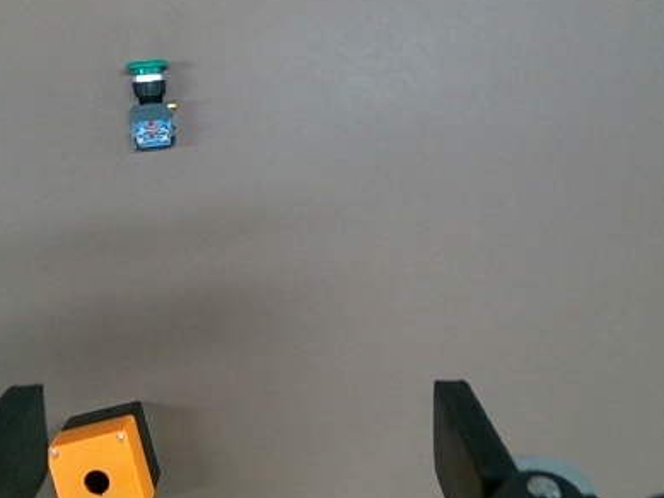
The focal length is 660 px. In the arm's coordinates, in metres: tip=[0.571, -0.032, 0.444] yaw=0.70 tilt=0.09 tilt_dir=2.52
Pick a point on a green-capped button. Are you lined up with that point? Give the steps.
Green-capped button: pixel (149, 104)
Where the gripper would land: (279, 204)
Gap right in the image ≈ -0.114 m
Gap up in the image ≈ 0.093 m
Image right, in the arm's axes = (cos(yaw), sin(yaw)) = (cos(0.70), sin(0.70)) = (0.765, 0.644)
Image up, in the arm's axes = (-sin(yaw), cos(yaw)) = (-0.644, 0.765)
Move = gap right × image right + gap up × image up = -0.114 × (0.765, 0.644) + 0.093 × (-0.644, 0.765) = (-0.147, -0.002) m
New position = tip + move = (0.571, -0.032) + (-0.147, -0.002) = (0.424, -0.034) m
Distance to move = √((-0.147)² + (-0.002)²) = 0.147 m
Lined up (within 0.02 m)? 0.147 ≥ 0.02, so no
